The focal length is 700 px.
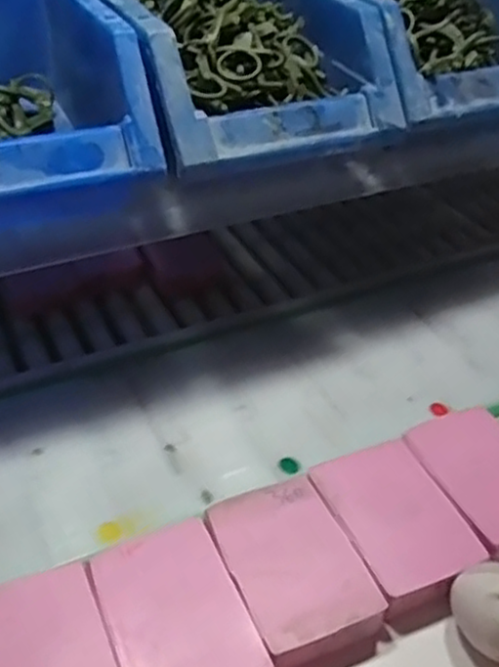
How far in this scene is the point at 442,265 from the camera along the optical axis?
1.674 ft

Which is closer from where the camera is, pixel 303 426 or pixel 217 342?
pixel 303 426

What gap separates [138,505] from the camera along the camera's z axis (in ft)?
1.079

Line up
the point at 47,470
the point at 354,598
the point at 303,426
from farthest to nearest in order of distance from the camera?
the point at 303,426 → the point at 47,470 → the point at 354,598

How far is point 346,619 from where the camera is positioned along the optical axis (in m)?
0.279

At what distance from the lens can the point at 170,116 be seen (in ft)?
1.009

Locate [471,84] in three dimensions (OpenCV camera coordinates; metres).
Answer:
(0.122, -0.136, 0.387)

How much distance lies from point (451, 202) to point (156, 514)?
1.262 feet

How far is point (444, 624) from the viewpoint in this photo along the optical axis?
0.981 ft

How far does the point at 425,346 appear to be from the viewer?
0.432 metres

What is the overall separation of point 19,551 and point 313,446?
153mm

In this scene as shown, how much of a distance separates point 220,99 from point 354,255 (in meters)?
0.219

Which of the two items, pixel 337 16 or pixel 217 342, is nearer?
pixel 337 16

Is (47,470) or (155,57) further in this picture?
(47,470)

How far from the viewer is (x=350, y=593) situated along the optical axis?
288 millimetres

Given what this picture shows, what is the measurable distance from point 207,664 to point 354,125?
0.252 meters

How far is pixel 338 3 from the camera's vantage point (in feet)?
1.187

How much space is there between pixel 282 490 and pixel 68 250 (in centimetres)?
15.0

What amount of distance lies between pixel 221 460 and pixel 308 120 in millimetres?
173

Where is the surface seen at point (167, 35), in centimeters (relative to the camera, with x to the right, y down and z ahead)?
(-3.6, -13.2, 30.7)

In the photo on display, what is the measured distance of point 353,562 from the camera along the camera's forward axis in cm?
29.9

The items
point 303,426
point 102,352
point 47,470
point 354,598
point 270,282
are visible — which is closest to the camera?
point 354,598

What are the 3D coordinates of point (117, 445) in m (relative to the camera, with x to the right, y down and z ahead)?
(-0.068, 0.057, 0.354)
